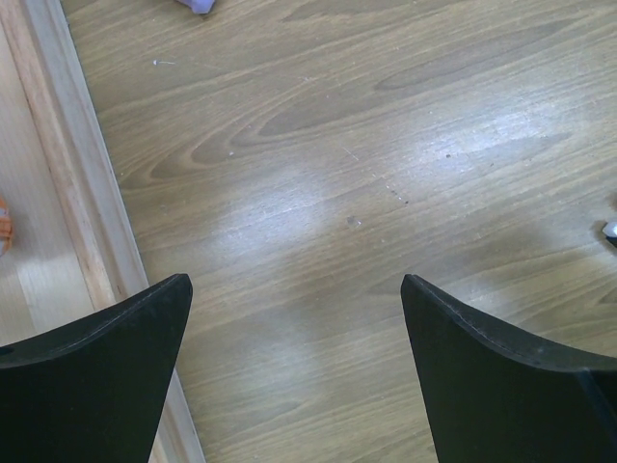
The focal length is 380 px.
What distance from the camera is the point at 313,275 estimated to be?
296 mm

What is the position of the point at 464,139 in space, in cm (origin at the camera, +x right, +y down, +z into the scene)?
(11.7, -7.4, 28.7)

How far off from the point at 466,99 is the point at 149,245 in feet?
0.89

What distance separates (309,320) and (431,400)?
0.19 metres

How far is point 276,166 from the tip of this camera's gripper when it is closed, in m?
0.16

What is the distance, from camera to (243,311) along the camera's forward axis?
0.30 meters

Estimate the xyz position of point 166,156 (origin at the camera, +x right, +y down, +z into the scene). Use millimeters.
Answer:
(-115, -63, 298)

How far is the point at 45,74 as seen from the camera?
0.25 metres

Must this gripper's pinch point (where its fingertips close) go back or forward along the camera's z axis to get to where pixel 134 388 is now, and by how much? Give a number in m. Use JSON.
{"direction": "back", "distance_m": 0.045}

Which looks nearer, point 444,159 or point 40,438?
point 40,438

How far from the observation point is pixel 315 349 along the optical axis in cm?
29.9

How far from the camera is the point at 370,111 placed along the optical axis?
0.950ft

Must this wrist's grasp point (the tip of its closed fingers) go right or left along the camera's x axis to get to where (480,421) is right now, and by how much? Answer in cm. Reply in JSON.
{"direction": "right", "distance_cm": 4.4}

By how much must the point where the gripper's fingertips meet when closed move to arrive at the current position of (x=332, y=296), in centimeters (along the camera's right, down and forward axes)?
(2.3, 2.9, 14.7)

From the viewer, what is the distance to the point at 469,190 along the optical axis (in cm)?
28.8

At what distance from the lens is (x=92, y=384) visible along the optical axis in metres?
0.08

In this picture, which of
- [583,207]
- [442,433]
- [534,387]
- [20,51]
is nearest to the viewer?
[534,387]

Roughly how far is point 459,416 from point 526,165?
251 mm

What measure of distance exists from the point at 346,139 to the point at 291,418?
0.739 ft

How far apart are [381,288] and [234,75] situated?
7.94 inches

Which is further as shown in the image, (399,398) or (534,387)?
(399,398)

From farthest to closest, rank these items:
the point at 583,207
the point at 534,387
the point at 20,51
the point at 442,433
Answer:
the point at 583,207, the point at 20,51, the point at 442,433, the point at 534,387

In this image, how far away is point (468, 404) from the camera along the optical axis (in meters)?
0.09

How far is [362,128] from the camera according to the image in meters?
0.29

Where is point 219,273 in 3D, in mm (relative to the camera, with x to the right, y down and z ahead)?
(-73, 30, 300)

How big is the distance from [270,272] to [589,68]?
287 millimetres

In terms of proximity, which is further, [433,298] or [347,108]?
[347,108]
